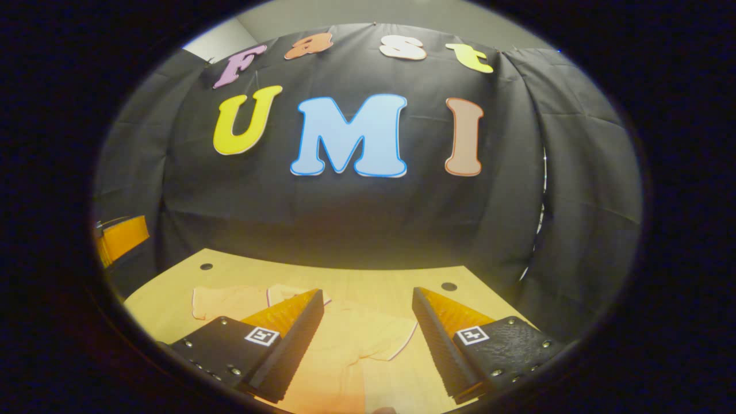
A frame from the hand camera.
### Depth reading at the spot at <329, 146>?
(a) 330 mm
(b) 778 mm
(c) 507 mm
(c) 507 mm

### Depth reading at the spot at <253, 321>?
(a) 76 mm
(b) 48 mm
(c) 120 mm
(a) 76 mm

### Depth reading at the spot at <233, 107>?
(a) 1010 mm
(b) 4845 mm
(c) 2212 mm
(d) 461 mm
(d) 461 mm

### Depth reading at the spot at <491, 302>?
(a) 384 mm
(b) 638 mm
(a) 384 mm

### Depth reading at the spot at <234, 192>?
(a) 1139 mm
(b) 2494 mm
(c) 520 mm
(c) 520 mm

